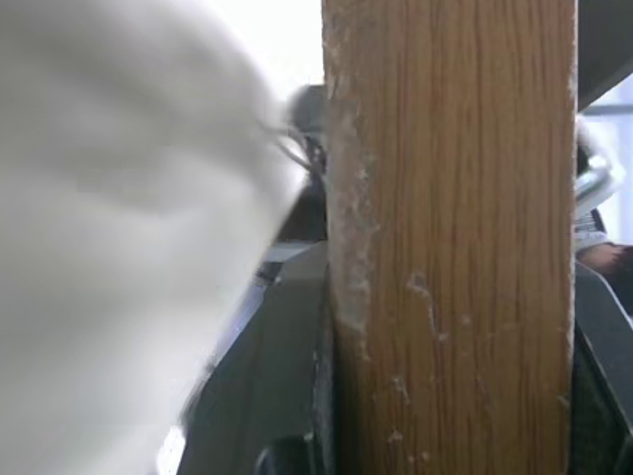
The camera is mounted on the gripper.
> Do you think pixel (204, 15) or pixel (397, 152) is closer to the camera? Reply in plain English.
Of pixel (204, 15) and pixel (397, 152), the lower depth value goes to pixel (397, 152).
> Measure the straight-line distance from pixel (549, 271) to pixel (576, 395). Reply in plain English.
Pixel (576, 395) lies at a distance from pixel (549, 271) of about 0.5 in.
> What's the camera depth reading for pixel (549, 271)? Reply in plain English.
The camera is separated from pixel (549, 271) by 2.3 in.
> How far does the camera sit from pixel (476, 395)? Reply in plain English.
From the lens, pixel (476, 395) is about 2.4 in away.
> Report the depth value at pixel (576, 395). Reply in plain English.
The camera's distance to pixel (576, 395) comes out to 2.3 in.
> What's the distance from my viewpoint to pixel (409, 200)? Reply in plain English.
The distance from the camera to pixel (409, 200) is 2.4 in.
